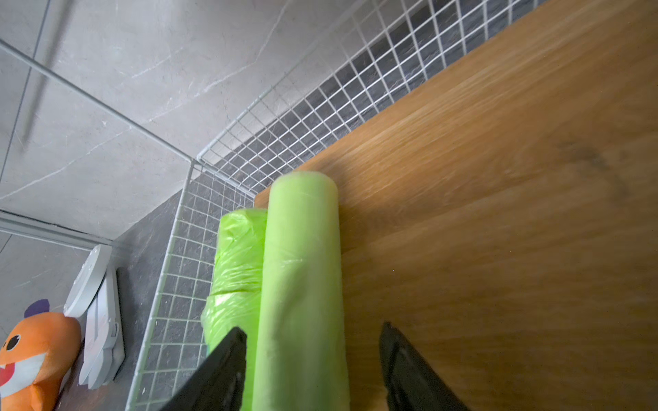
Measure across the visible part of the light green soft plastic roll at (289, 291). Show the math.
Physical size ~ 4.3 cm
Edge pixels: (262, 291), (341, 291)
Size in pixels = 341 - 262 = 79 px
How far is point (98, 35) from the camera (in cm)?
25.9
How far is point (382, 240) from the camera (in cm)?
14.2
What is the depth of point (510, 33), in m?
0.138
